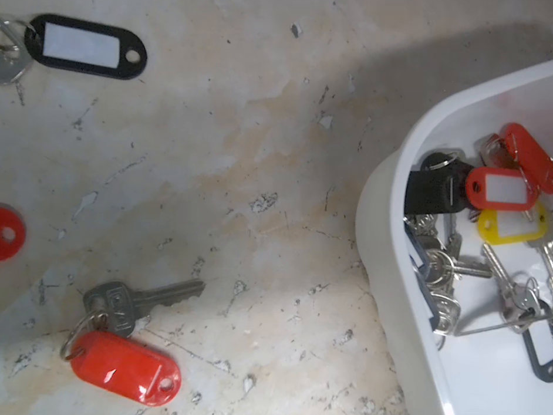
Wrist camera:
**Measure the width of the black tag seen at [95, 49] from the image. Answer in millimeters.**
22 mm

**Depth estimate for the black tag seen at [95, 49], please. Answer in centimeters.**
17.7 cm

